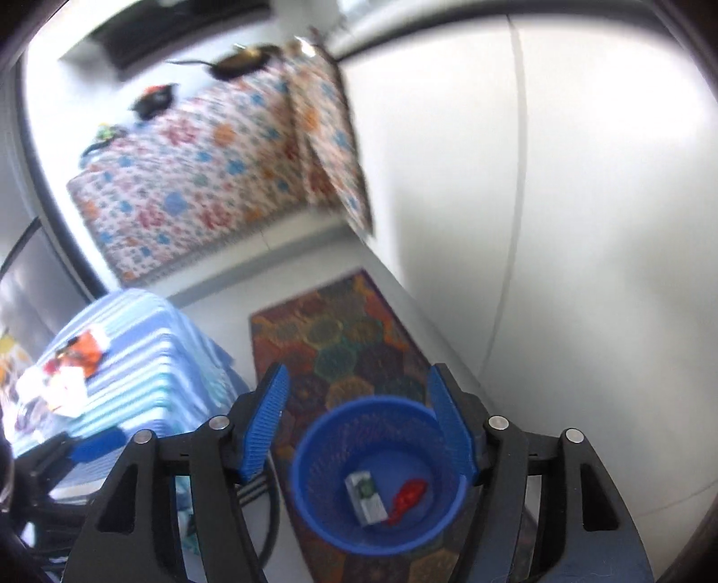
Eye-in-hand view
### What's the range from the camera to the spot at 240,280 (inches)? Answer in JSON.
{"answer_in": 44.6}

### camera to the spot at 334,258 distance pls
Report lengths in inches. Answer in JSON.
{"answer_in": 44.2}

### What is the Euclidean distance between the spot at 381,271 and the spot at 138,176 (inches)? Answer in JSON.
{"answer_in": 38.3}

